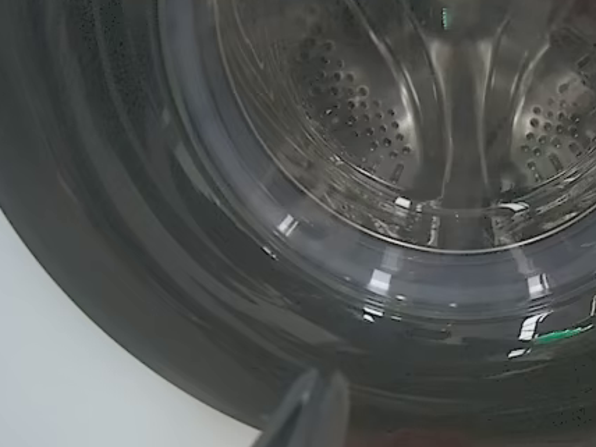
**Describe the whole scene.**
A round, dark-rimmed washing machine door fills most of the view, with a perforated metal drum behind it. Bright reflections, including a green one, show on the glossy surface. A white surface is at the lower left, and a blurry grey gripper tip pokes in from the bottom edge.

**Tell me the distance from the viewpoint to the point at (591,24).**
14.0 inches

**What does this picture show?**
A close-up of a front-loading washing machine, with its metal drum visible through a round door.

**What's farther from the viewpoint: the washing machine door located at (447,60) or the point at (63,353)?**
The point at (63,353)

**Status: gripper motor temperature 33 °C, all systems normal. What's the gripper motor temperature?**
33 °C

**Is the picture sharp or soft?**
Rather soft and grainy

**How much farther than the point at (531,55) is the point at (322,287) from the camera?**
2.2 inches

